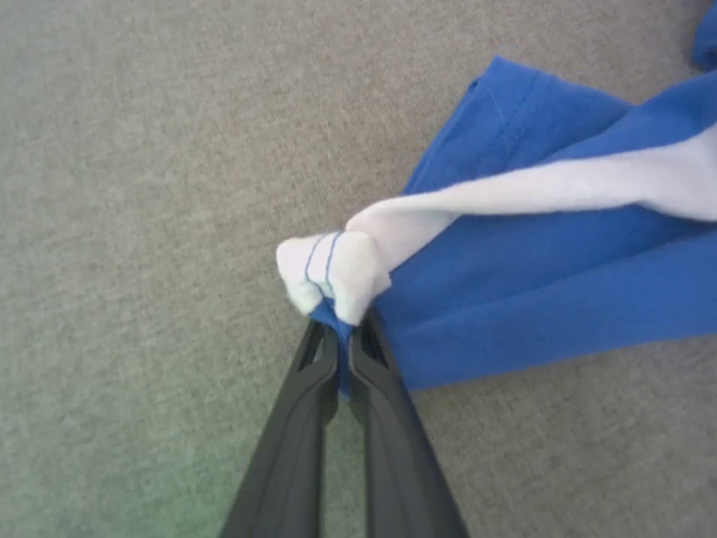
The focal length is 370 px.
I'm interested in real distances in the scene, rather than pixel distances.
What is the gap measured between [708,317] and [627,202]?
0.127 feet

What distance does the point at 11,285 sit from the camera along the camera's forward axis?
0.11 meters

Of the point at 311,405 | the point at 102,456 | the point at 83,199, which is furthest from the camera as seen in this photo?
the point at 83,199

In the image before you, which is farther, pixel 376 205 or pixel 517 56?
pixel 517 56

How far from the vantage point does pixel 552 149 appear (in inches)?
4.54

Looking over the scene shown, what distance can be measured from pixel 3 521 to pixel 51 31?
19.1cm

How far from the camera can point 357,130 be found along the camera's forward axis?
12.6 centimetres

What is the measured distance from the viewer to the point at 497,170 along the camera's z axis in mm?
115

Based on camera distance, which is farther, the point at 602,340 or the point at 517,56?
the point at 517,56

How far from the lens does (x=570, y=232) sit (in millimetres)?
107

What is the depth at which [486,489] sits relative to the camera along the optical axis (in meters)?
0.10

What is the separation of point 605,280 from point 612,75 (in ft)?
0.27

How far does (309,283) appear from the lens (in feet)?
0.31

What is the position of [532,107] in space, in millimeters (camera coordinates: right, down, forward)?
(55, -52, 116)

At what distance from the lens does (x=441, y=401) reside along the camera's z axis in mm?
101

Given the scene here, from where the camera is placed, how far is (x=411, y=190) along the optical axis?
11.5 centimetres

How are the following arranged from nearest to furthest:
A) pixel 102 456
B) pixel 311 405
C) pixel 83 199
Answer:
1. pixel 311 405
2. pixel 102 456
3. pixel 83 199

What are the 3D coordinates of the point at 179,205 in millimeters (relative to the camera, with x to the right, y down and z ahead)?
(-58, -20, 119)

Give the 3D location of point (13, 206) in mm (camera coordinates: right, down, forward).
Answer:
(-119, -21, 122)

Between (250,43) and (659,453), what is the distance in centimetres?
19.3

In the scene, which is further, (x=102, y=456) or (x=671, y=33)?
(x=671, y=33)

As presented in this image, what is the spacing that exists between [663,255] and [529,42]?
9.2 cm

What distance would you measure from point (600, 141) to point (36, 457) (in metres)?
0.19
